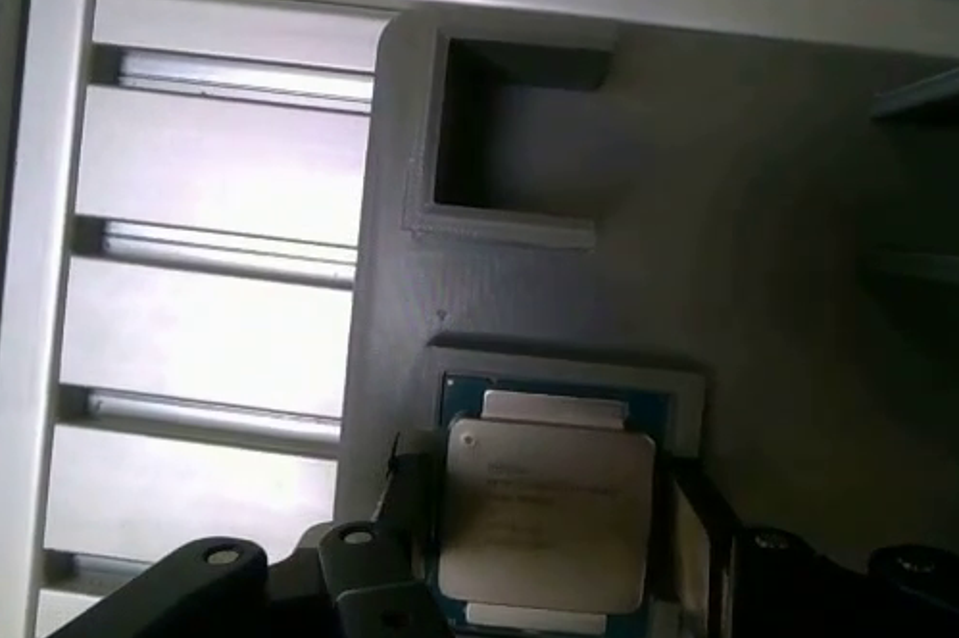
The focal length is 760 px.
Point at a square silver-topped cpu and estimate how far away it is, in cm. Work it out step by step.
Pixel: (548, 504)
Edge pixels: (539, 607), (553, 425)
Span in the image = √((553 − 539)² + (607 − 425)²) = 183 px
Actual span ≈ 3.8 cm
Depth = focal length × actual span / span in the image = 760 × 3.8 / 183 = 15.8 cm
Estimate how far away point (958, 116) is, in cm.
14.9
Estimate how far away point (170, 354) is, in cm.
17.5
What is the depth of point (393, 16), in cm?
17.0
